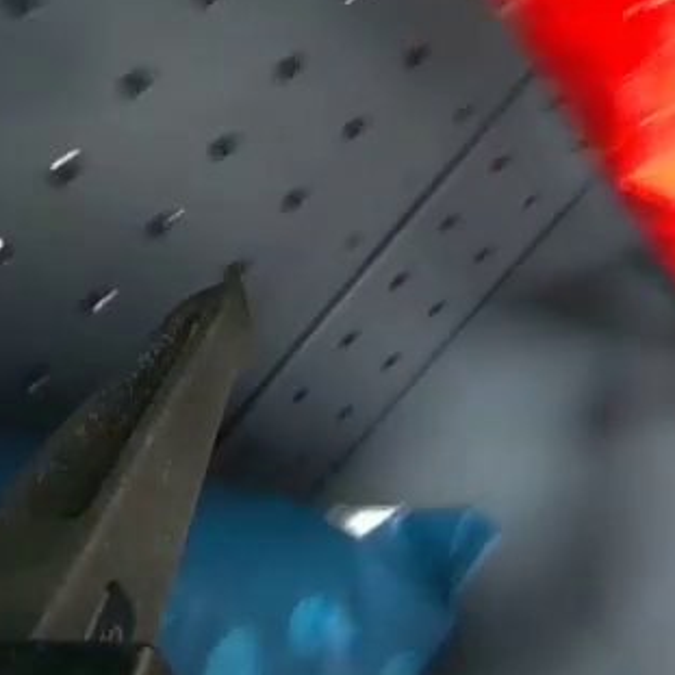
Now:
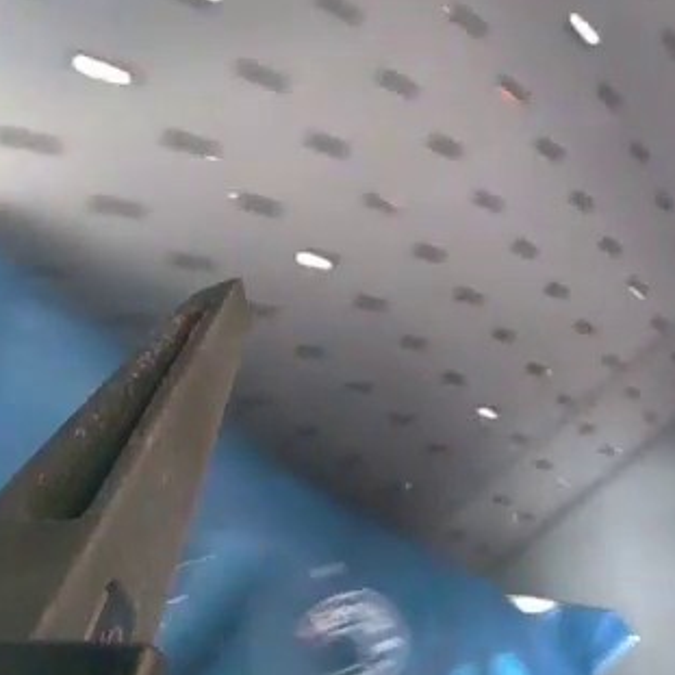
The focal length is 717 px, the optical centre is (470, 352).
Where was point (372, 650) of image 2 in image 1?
hidden
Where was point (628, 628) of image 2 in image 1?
[490, 525]
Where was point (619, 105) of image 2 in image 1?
out of view
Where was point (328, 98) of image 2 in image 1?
out of view
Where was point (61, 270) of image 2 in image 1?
out of view
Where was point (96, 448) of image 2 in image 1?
on the gripper
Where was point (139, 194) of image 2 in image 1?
out of view
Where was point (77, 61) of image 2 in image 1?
out of view
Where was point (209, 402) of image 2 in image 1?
on the gripper
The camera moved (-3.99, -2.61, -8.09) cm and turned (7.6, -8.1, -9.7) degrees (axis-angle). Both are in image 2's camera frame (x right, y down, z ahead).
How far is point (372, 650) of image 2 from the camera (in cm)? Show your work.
Match in image 1: hidden, so can't triangulate
Depth by eye ≈ 21.2 cm
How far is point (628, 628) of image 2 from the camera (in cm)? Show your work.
Match in image 1: (490, 525)
Lens distortion: small
Without the rotation = (490, 525) rotated by (-7.6, 8.1, 9.7) degrees = (556, 642)
Disparity in x = 556 - 628 = -72 px
Pixels from centre = 556 - 470 = 86 px
Depth = (focal length · move right - pixels from centre · move ahead) / disparity = (717 · (-3.99) - 86 · (-8.09)) / (-72) = (-2860.83 - (-695.74)) / (-72) = -2165.09 / (-72) = 30.1 cm
